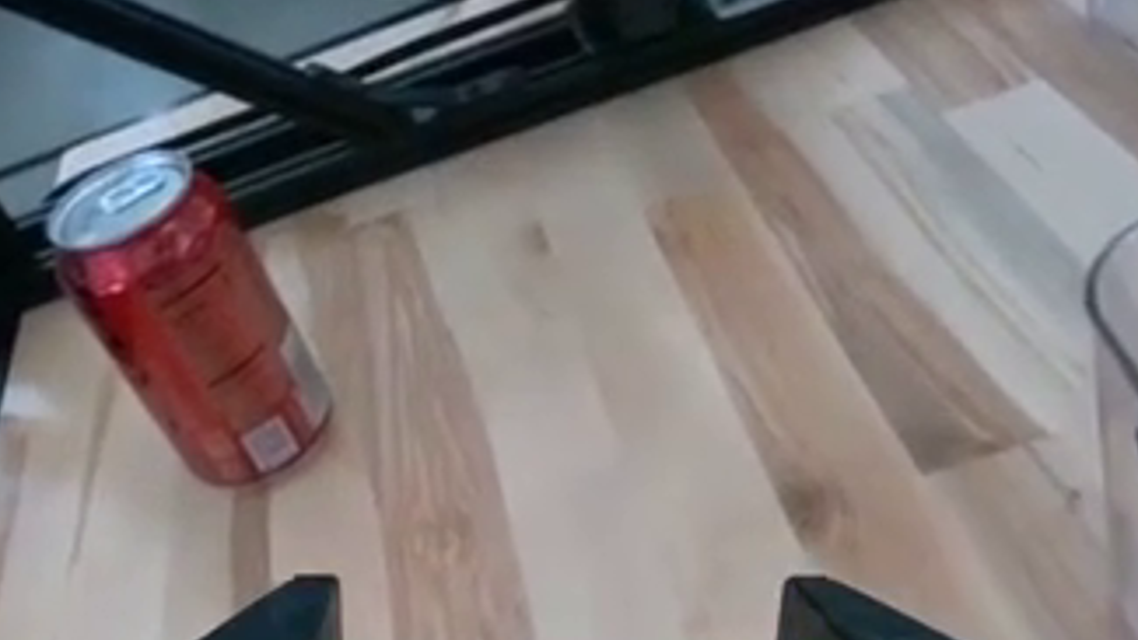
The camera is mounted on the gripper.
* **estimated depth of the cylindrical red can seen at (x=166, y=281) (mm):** 384
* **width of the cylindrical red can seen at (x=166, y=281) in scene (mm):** 61
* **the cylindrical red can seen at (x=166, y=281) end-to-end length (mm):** 128
